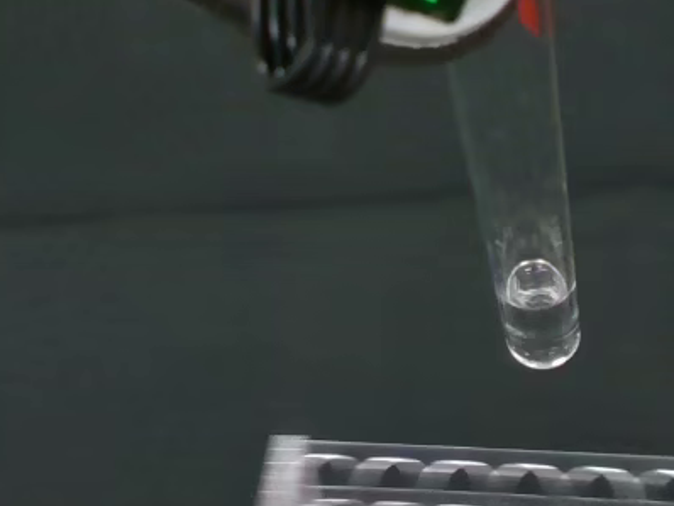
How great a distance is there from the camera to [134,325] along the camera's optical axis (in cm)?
50.9

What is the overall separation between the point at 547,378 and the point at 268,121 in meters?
0.23

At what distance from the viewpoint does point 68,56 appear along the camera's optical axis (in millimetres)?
651

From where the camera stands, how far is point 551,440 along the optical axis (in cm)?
44.3

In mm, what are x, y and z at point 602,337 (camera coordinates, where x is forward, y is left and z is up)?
(474, -121, -39)

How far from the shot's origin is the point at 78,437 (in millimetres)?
471

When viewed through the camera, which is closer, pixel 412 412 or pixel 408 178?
pixel 412 412

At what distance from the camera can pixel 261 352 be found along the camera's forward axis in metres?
0.49

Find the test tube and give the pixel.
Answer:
(524, 210)

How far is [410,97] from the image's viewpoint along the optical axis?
1.943 ft

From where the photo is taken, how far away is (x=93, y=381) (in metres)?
0.49

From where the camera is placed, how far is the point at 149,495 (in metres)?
0.45

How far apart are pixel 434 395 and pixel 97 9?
0.37m

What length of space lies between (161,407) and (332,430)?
0.267 feet

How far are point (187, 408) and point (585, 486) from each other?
0.587 feet

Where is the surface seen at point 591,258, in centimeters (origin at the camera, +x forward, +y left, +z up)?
(50.4, -12.4, -0.2)

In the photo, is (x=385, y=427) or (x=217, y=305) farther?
(x=217, y=305)

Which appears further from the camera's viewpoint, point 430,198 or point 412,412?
point 430,198
